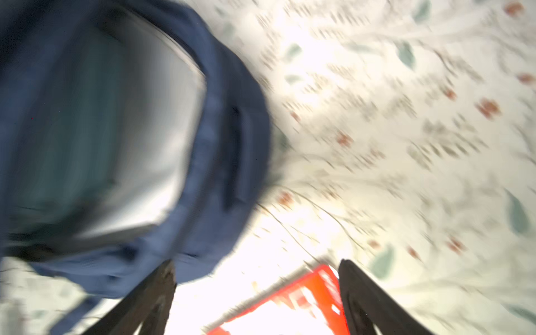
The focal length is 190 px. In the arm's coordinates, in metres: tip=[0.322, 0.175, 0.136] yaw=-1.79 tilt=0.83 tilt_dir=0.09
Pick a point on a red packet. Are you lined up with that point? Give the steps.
Red packet: at (302, 310)
Spot straight below the gripper: (292, 247)
Gap right in the picture ≈ 0.008 m
Gap up in the picture ≈ -0.053 m
Picture right, in the arm's axes = (cos(yaw), sin(yaw)) = (cos(-1.79), sin(-1.79)) = (-0.217, -0.976)
Picture up, in the arm's axes = (-sin(yaw), cos(yaw)) = (0.976, -0.217)
Move = gap right × picture right + gap up × picture up = 0.008 × (-0.217, -0.976) + (-0.053) × (0.976, -0.217) = (-0.053, 0.004) m
Goal = tip + move = (0.322, 0.175) + (-0.053, 0.004) = (0.269, 0.179) m
Distance to move = √((-0.053)² + 0.004²) = 0.053 m
Lined up (within 0.02 m)? 0.053 ≥ 0.02, so no
